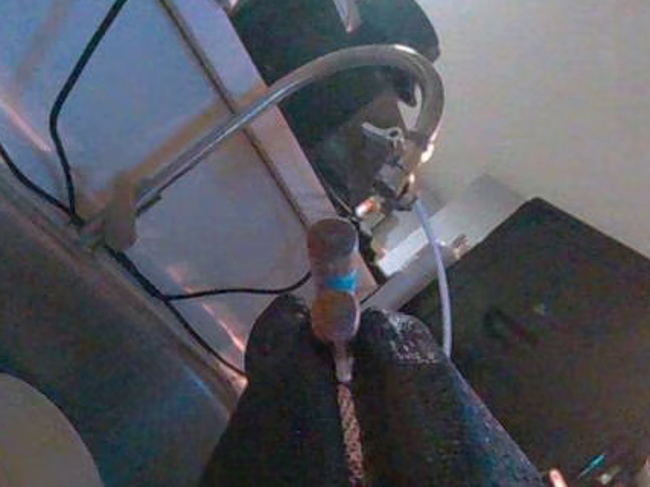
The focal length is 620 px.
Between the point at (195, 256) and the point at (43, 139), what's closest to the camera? the point at (43, 139)
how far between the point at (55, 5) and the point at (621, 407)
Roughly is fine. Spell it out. twenty-five inches
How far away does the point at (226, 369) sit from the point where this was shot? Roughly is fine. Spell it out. thirty inches
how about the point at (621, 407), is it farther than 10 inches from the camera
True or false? true
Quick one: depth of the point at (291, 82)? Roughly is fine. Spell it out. twenty-two inches
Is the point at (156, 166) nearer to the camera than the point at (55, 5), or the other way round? the point at (55, 5)
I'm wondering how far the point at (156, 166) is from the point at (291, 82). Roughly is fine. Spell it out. six inches
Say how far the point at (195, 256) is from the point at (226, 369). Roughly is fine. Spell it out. seven inches
